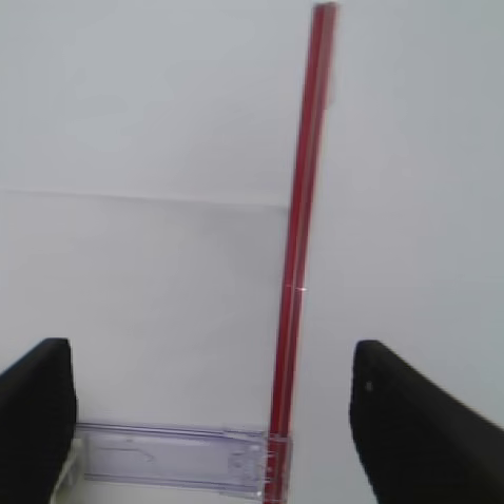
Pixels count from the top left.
How far to the left or right of where the gripper is pointing is the red strip? No need to be exact.
Answer:
Taken left-right from the claw, the red strip is located 48 millimetres right.
Is the gripper going to be short of the red strip even after moving 250 millimetres in the direction it points?
Answer:
Nope
up or down in the cam view to aim at the red strip
Answer:
In the wrist camera image, pointing straight at the red strip requires the gripper to move up.
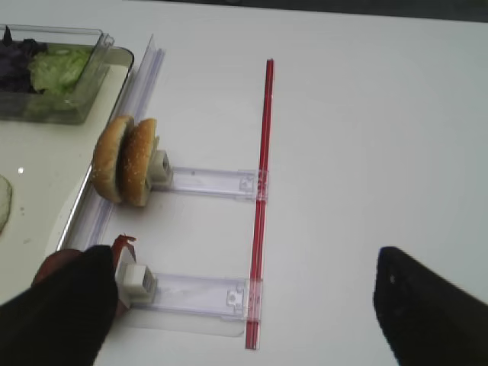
How far to the left or right of where the gripper is pointing is the red strip? No need to be exact.
Answer:
Taken left-right from the claw, the red strip is located 12 millimetres right.
Is the gripper going to be short of the red strip even after moving 410 millimetres in the direction it points?
Answer:
Nope
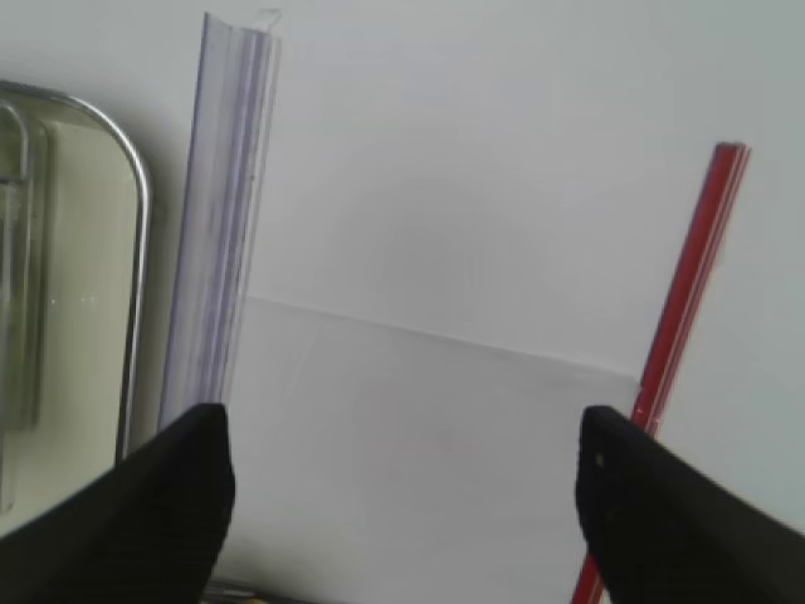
How far to the left or right of where the gripper is pointing is the red strip @ (731, 156)? No need to be exact.
Answer:
Taken left-right from the claw, the red strip @ (731, 156) is located 112 millimetres right.
Is the gripper going to be short of the red strip @ (731, 156) even after moving 190 millimetres in the direction it points?
Answer:
Nope
